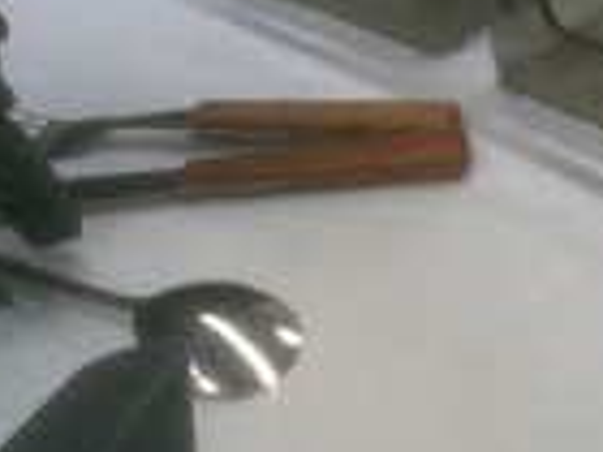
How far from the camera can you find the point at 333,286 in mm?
274

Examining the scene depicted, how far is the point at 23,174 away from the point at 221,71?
0.114 meters

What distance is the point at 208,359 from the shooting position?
0.263m

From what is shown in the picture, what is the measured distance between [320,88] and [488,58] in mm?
64

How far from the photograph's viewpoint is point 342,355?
9.89 inches

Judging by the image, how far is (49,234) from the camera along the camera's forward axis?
0.310 metres

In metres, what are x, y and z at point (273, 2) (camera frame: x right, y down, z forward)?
(-0.011, -0.097, 0.429)

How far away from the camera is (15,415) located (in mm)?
268

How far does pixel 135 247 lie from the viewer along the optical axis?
31.5cm

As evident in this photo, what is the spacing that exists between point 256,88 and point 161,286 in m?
0.109

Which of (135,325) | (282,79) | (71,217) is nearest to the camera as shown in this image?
(135,325)

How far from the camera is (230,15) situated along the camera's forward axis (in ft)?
1.411

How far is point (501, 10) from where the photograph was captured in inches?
12.00

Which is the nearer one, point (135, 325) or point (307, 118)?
point (135, 325)

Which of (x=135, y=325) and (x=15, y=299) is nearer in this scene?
(x=135, y=325)

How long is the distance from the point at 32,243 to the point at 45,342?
41mm

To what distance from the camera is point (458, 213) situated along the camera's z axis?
284mm

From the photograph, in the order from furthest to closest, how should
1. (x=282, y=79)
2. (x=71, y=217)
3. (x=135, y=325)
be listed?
(x=282, y=79) → (x=71, y=217) → (x=135, y=325)

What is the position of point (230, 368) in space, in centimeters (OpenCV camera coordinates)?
(-1.9, 3.9, 25.8)

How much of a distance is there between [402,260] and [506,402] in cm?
6.4

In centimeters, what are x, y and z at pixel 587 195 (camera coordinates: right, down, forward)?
(8.5, -0.9, 27.4)
